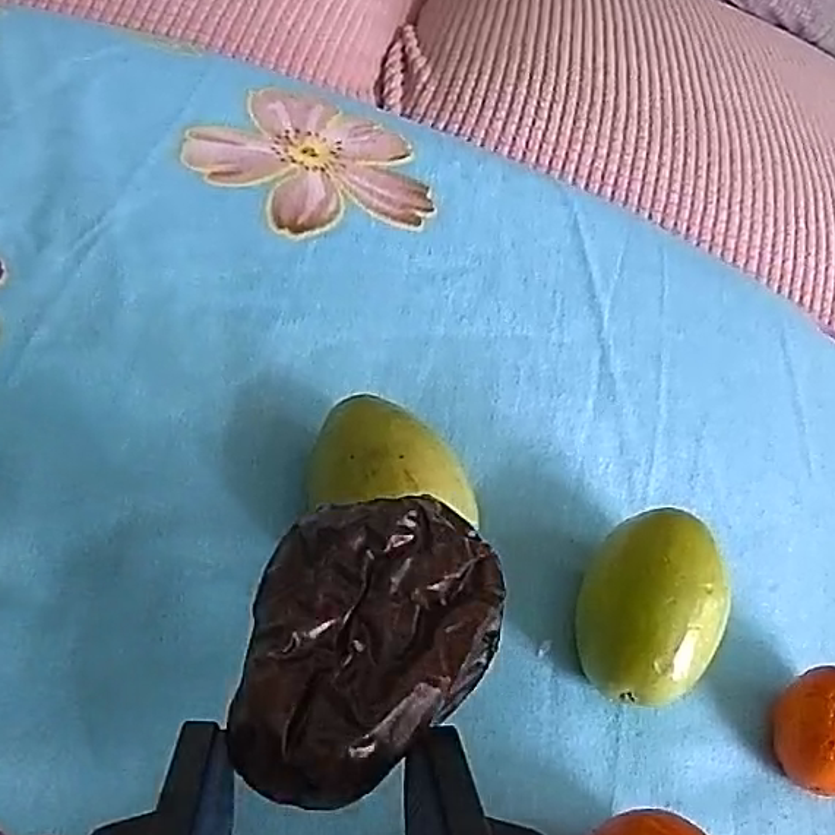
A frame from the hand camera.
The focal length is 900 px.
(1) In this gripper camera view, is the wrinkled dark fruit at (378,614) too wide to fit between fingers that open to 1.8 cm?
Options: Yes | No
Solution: Yes
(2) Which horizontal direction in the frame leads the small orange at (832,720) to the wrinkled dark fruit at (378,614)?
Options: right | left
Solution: left
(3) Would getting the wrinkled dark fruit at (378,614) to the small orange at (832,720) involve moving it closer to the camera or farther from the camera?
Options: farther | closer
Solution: farther
